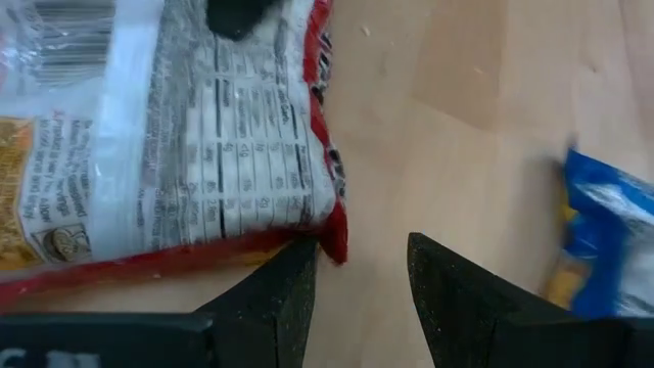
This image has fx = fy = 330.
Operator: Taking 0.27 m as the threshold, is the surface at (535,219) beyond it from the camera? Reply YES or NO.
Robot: NO
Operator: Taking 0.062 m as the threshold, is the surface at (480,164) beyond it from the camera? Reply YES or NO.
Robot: YES
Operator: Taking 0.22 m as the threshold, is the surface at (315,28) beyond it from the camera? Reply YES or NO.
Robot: NO
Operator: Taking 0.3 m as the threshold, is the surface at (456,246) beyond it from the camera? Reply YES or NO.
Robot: NO
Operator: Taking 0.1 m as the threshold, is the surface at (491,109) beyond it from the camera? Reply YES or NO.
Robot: YES
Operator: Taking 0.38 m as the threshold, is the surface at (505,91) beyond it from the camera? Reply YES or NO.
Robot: NO
